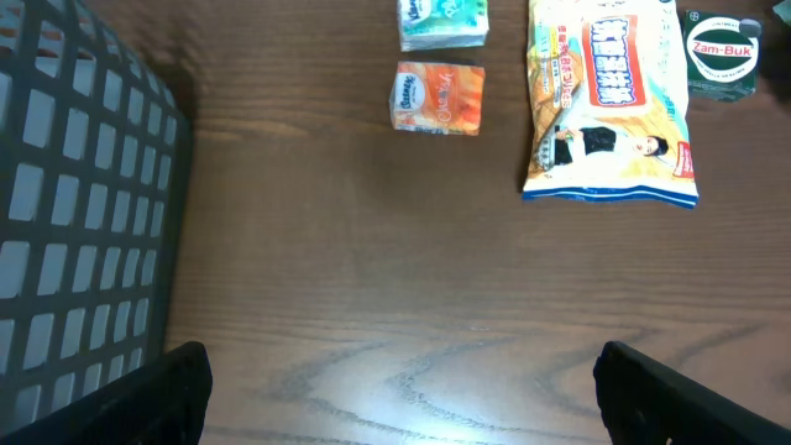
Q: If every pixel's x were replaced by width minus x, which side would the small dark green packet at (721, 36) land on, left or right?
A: left
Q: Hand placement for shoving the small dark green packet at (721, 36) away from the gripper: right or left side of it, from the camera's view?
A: left
